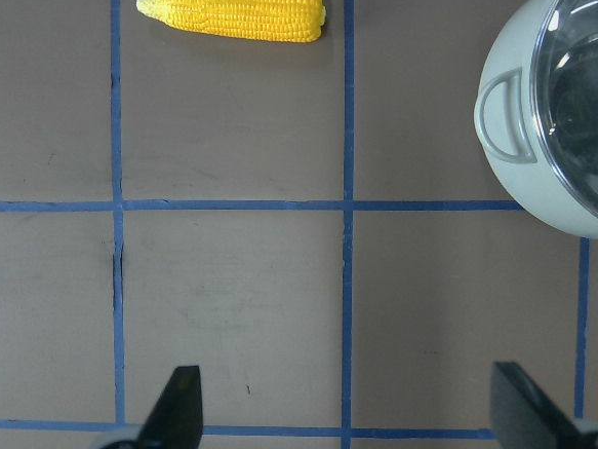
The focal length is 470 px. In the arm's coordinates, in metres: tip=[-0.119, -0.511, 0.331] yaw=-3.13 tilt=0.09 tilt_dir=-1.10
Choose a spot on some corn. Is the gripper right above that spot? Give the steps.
Corn: pixel (253, 11)
Going straight down, the gripper lands at: (330, 251)
Offset right in the image ≈ -0.070 m
Offset up in the image ≈ 0.228 m
Image right, in the arm's axes = (cos(yaw), sin(yaw)) = (cos(-3.13), sin(-3.13)) = (-1.000, -0.012)
Image up, in the arm's axes = (-sin(yaw), cos(yaw)) = (0.012, -1.000)
Move = offset right · image right + offset up · image up = -0.070 · (-1.000, -0.012) + 0.228 · (0.012, -1.000) = (0.073, -0.227) m
New position = tip + move = (-0.119, -0.511) + (0.073, -0.227) = (-0.046, -0.738) m
Length of the move = √(0.073² + (-0.227)²) = 0.238 m
Lined up (within 0.02 m)? 0.238 ≥ 0.02, so no
